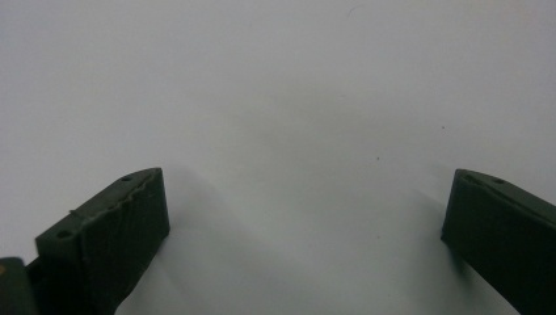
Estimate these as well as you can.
Between the surface at (416, 208) and the surface at (214, 50), the one more in the foreground is the surface at (416, 208).
Of the surface at (265, 259) and the surface at (36, 99), the one with the larger depth is the surface at (36, 99).
The z-distance from the camera to the surface at (475, 288) is 0.09 m.
Straight-line distance, the surface at (416, 208) to the surface at (265, 259): 0.06 m.
Relative to the camera, the surface at (552, 183) sits at a depth of 0.11 m.
Looking through the camera, the surface at (504, 210) is about 0.07 m away.
As the crow flies, the surface at (552, 183) to the surface at (214, 50) is 0.16 m.
